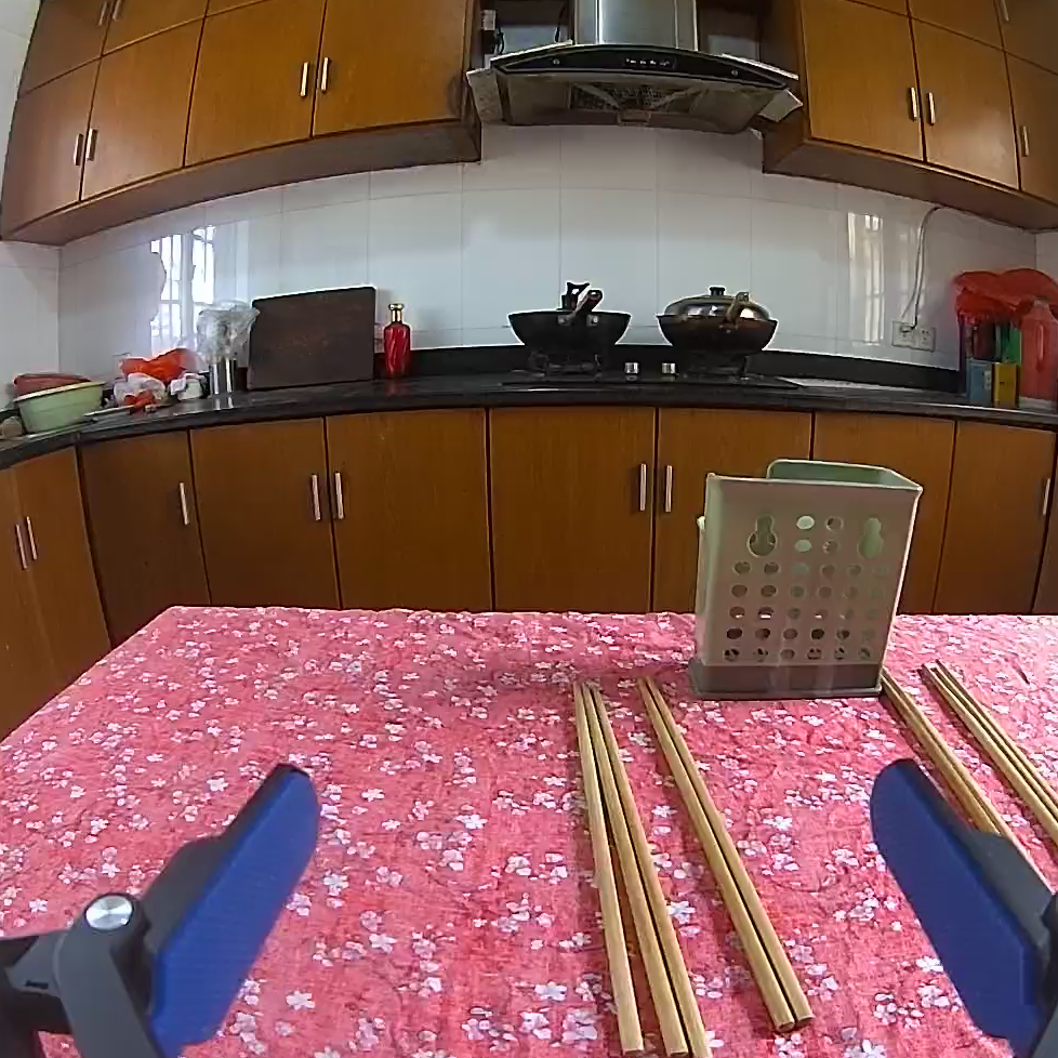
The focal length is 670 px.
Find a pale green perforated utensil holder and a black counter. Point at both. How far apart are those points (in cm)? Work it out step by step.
Pale green perforated utensil holder: pixel (802, 583), depth ≈ 39.6 cm
Black counter: pixel (494, 388), depth ≈ 147.9 cm
Difference in the image plane ≈ 58.3 cm
Depth difference = 147.9 − 39.6 = 108.3 cm
Straight-line distance = √(difference in the image plane² + depth difference²) = √(58.3² + 108.3²) = 123.0 cm
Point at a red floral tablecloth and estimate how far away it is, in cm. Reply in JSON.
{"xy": [342, 746], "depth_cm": 35.8}
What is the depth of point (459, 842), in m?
0.289
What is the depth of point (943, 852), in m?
0.083
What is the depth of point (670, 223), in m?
1.853
